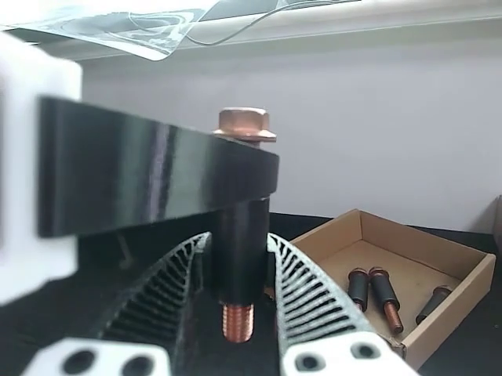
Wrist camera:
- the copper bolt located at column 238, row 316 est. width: 1.1 centimetres.
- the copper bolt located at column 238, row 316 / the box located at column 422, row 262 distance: 31.8 centimetres.
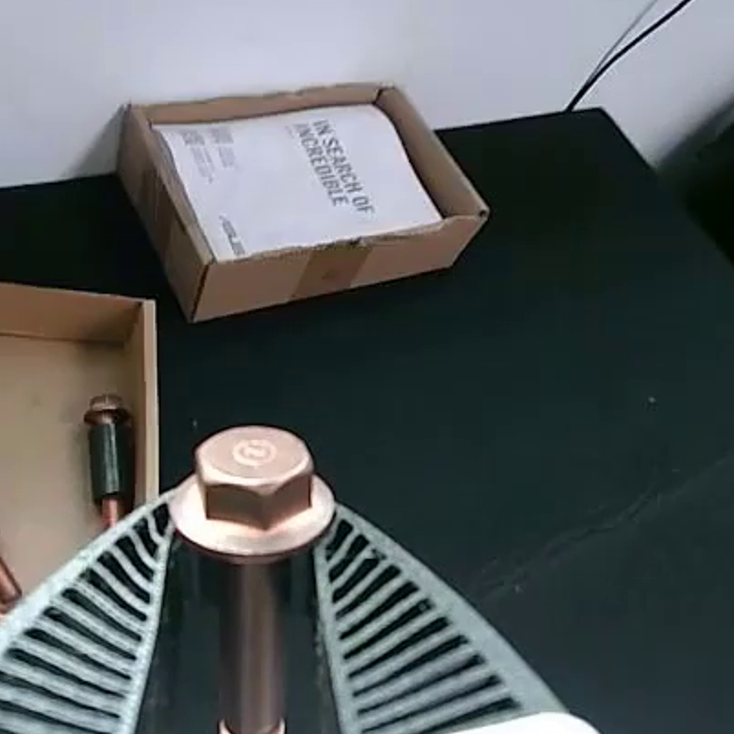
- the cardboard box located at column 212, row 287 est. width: 13.2 centimetres.
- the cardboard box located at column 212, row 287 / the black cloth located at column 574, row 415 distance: 24.3 centimetres.
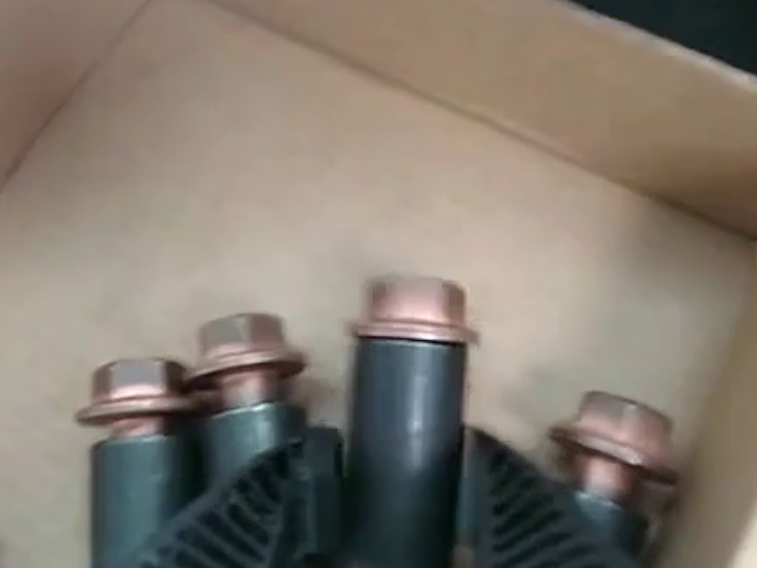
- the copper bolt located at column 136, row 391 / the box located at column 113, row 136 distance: 6.7 centimetres.
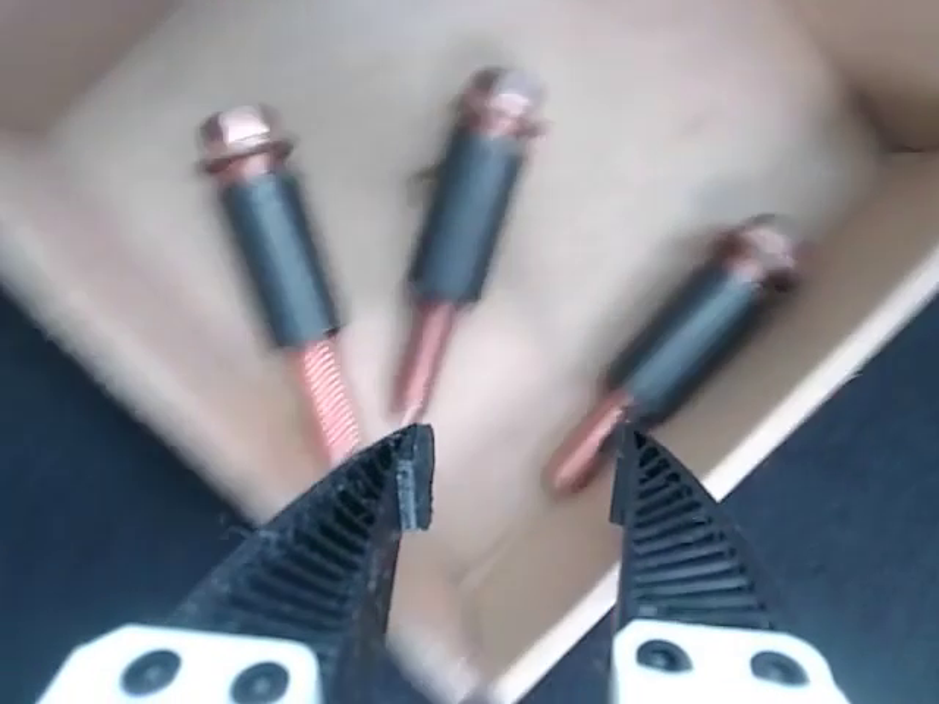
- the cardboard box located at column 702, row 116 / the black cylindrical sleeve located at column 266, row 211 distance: 11.0 centimetres.
